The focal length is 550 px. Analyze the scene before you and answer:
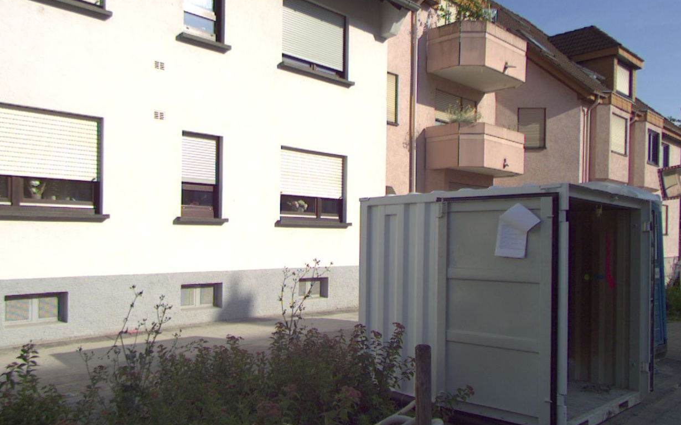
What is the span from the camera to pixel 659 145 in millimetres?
25125

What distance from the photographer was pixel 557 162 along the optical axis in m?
20.0

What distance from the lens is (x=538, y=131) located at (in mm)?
20037

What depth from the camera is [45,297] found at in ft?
22.3

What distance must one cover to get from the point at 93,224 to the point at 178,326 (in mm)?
1933

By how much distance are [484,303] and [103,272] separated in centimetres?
522

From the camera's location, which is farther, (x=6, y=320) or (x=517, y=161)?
(x=517, y=161)

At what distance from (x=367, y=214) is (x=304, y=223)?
4.76m

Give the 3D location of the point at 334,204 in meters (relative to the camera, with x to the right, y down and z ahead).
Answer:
(-0.13, -0.16, 11.43)

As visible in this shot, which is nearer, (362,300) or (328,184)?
(362,300)

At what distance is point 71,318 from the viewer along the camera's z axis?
22.7 ft

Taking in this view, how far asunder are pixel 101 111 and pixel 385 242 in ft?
14.8

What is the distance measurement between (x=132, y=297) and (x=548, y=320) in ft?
17.7

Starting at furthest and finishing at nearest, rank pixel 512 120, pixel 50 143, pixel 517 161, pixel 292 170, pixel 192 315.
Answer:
pixel 512 120 → pixel 517 161 → pixel 292 170 → pixel 192 315 → pixel 50 143

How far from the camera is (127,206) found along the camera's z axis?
759cm

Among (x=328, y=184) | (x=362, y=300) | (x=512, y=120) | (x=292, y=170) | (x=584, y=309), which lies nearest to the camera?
(x=362, y=300)

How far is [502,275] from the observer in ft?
14.6

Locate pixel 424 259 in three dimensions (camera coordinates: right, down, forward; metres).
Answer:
(0.74, 0.42, 5.09)

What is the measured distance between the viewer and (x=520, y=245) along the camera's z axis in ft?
14.5

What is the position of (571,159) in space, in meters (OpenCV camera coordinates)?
(7.76, -1.69, 20.03)

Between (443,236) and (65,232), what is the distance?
4.99 metres

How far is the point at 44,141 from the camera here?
6.82m

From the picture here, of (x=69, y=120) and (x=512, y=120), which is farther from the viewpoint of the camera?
(x=512, y=120)
